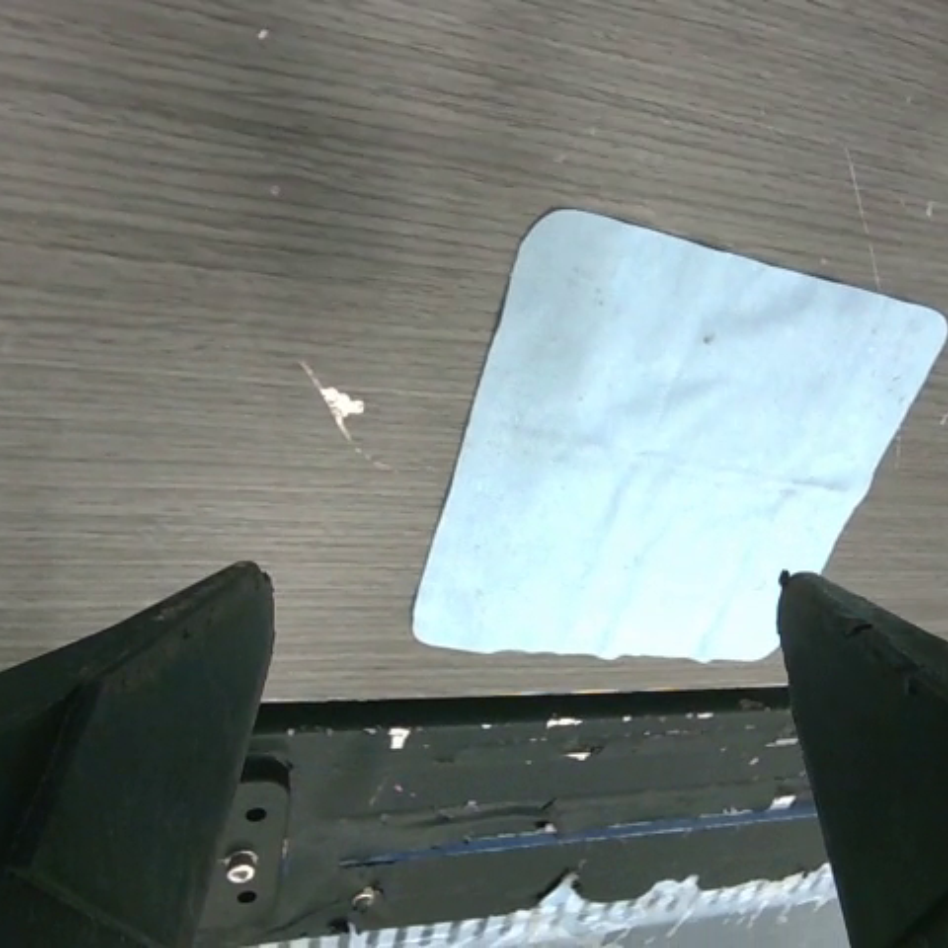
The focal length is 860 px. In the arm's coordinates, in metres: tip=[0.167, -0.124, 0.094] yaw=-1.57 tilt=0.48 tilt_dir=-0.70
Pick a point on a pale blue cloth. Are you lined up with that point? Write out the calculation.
Pale blue cloth: at (702, 380)
Going straight down, the gripper lands at: (424, 397)
Error right in the image ≈ 0.078 m
Error up in the image ≈ -0.004 m
Image right, in the arm's axes = (cos(yaw), sin(yaw)) = (cos(-1.57), sin(-1.57)) = (0.001, -1.000)
Image up, in the arm's axes = (-sin(yaw), cos(yaw)) = (1.000, 0.001)
Move = error right × image right + error up × image up = 0.078 × (0.001, -1.000) + (-0.004) × (1.000, 0.001) = (-0.004, -0.078) m
New position = tip + move = (0.167, -0.124) + (-0.004, -0.078) = (0.163, -0.202) m
Distance to move = √((-0.004)² + (-0.078)²) = 0.078 m
Lined up (within 0.02 m)? 0.078 ≥ 0.02, so no
